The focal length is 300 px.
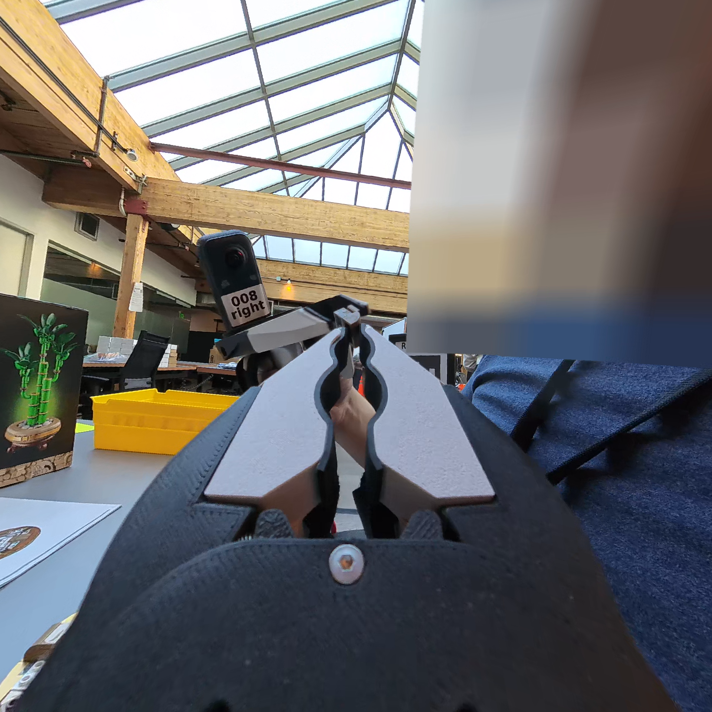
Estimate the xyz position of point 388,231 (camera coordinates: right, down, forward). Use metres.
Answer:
(0.508, -1.952, 4.674)

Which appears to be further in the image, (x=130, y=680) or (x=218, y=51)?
(x=218, y=51)

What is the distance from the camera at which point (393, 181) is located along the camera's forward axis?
4610 mm

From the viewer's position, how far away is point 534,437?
0.219 metres

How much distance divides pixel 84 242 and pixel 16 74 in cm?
292.1

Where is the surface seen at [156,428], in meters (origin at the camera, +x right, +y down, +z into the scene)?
(-0.396, 0.144, 0.594)

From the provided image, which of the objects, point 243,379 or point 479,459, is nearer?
point 479,459

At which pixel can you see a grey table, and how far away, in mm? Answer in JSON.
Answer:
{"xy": [96, 485], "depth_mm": 444}

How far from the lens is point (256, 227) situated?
450.3 centimetres

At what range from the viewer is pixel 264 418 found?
0.275 ft

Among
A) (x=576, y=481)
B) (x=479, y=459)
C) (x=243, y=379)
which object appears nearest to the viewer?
(x=479, y=459)

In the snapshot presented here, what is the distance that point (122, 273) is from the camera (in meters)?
4.304

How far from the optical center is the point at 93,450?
0.581 metres

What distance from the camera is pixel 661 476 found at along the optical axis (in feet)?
0.457

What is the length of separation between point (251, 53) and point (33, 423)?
18.417ft

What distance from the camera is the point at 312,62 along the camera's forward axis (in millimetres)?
4570

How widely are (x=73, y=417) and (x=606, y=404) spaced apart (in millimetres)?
697

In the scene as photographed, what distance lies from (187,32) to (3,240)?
350.2 cm
